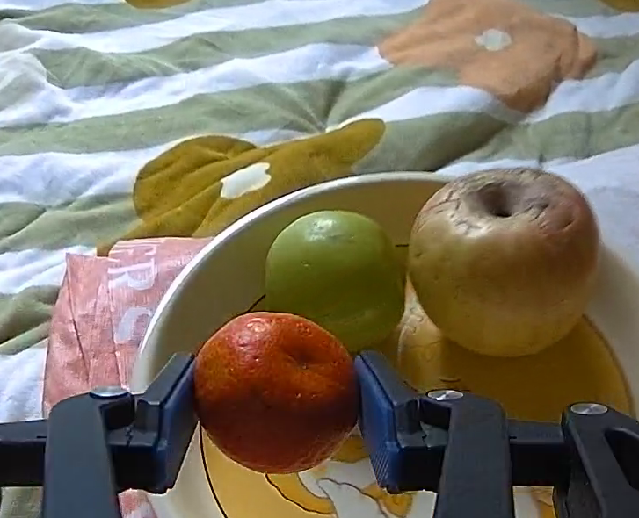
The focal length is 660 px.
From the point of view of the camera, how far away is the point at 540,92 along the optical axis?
0.72 m

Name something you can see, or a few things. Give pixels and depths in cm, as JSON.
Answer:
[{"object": "green apple", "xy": [334, 274], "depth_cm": 22.4}, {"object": "pink packet", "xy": [95, 313], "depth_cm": 26.1}, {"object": "wrinkled yellow-brown apple", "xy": [504, 261], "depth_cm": 20.7}, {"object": "tangerine", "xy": [277, 390], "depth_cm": 12.4}]

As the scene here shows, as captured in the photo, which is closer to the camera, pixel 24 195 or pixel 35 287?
pixel 35 287

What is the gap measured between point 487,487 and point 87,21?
2.927ft

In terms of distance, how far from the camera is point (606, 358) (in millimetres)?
237

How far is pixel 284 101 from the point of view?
70.7cm

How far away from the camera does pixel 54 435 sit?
8.9 cm

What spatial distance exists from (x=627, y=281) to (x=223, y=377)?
180mm

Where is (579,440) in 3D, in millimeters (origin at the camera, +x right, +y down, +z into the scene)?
(39, 27, 90)

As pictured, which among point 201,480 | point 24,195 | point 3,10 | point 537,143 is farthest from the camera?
point 3,10

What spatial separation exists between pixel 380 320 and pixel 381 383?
109 millimetres

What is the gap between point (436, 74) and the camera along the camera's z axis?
0.73 meters

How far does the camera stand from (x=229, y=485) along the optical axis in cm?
20.8

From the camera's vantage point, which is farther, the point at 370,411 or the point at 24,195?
the point at 24,195

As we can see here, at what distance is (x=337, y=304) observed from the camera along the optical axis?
0.22m

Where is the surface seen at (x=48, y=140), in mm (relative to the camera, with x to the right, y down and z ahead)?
(-297, -128, 668)

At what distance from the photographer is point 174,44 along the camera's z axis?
78.9 centimetres

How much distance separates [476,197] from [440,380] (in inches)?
2.71
